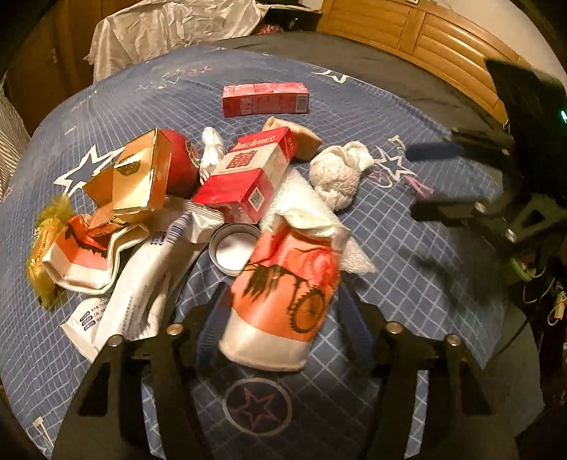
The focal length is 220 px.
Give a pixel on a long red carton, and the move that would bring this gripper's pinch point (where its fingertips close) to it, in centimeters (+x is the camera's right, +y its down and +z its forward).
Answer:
(265,99), offset (-2.9, -22.9, 13.3)

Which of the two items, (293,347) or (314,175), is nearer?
(293,347)

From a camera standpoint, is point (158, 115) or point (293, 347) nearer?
point (293, 347)

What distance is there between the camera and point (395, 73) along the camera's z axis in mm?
561

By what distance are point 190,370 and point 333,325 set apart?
95 millimetres

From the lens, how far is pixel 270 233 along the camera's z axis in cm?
12.0

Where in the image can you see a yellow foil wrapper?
(44,243)

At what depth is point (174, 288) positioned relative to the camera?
12.9 centimetres

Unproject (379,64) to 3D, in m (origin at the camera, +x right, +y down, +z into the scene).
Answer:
(0.368, -0.679, 0.603)

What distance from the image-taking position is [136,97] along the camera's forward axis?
0.320m

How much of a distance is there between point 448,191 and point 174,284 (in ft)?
1.041

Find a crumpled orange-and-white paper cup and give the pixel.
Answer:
(80, 255)

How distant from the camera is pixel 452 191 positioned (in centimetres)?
22.6

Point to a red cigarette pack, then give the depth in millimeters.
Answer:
(247, 176), 135 millimeters

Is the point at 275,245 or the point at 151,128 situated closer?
the point at 275,245

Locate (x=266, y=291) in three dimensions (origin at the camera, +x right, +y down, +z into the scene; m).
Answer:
(-0.010, 0.027, 0.105)

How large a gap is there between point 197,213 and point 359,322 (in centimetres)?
11.9

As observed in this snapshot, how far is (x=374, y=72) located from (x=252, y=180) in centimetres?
70.9

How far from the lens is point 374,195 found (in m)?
0.195

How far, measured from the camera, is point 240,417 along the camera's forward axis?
0.094 metres

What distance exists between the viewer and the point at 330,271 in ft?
0.375

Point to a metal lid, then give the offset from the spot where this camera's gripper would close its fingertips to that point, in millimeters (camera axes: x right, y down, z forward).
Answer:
[235, 253], offset (-34, -23, 13)

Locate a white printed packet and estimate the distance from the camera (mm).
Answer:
[136,293], 100 mm
